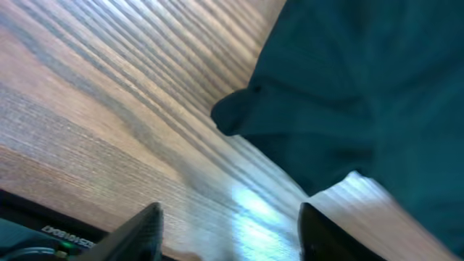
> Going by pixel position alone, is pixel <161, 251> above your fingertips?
no
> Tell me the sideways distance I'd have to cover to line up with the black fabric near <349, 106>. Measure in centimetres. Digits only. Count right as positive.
+10.8
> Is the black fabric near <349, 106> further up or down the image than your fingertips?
up
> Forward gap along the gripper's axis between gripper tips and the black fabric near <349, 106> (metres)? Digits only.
0.135
